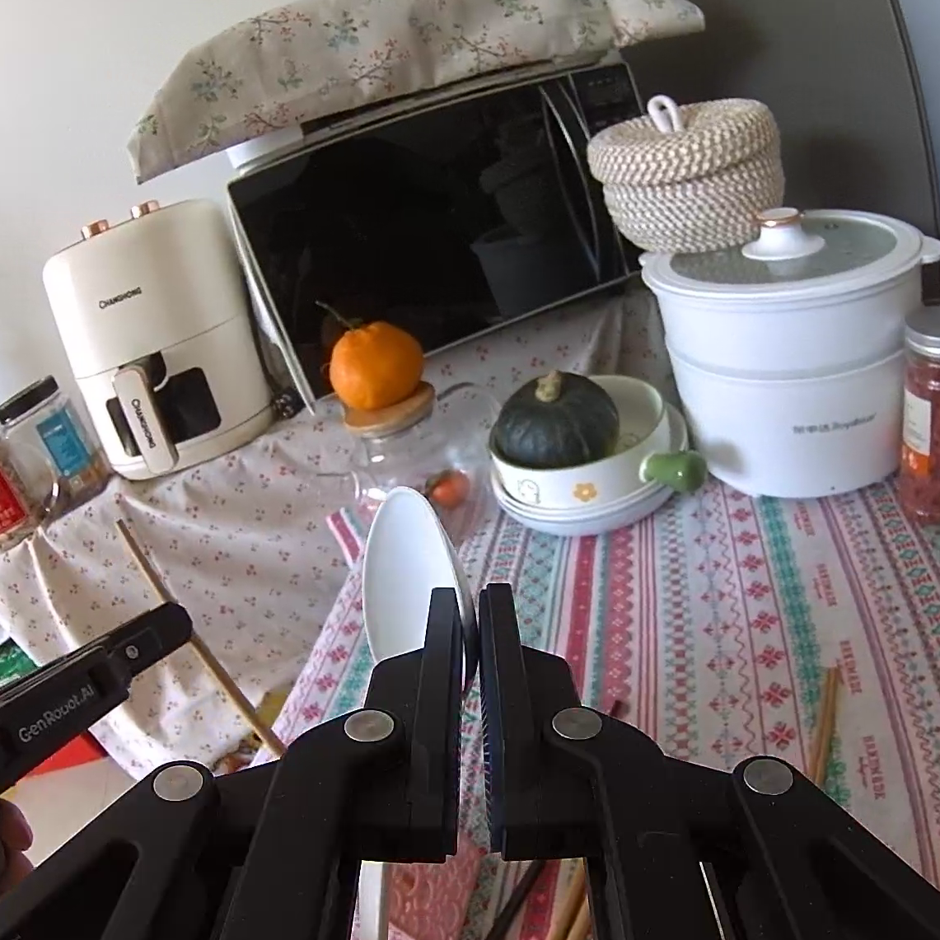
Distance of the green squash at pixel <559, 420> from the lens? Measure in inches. 18.7 inches.
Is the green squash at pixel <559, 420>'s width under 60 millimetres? No.
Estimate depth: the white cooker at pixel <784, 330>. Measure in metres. 0.360 metres.
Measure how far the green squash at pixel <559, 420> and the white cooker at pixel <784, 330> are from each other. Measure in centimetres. 18.8 centimetres.
